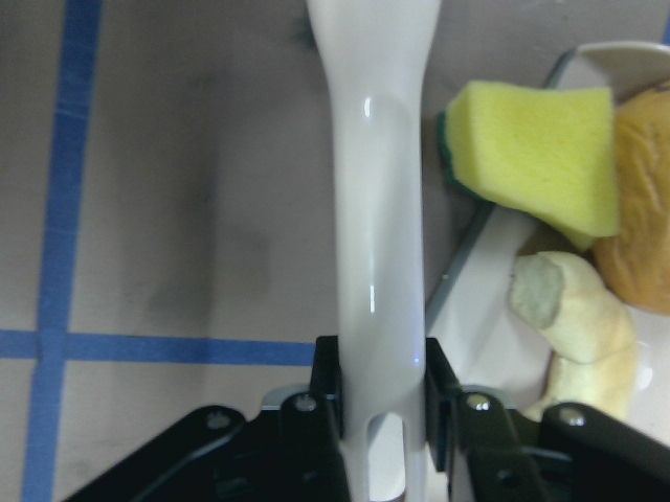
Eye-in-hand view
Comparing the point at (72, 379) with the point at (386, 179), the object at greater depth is the point at (72, 379).
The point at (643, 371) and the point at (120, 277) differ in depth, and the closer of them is the point at (120, 277).
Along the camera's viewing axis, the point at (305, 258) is 18.9 centimeters out.
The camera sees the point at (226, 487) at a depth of 9.9 centimeters.
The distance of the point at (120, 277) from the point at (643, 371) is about 25.4 centimeters.
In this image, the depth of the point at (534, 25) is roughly 19.9 centimeters.
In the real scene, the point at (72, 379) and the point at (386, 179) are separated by 13.0 centimeters, point to point.
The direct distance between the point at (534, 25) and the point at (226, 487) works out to 19.9 centimeters.
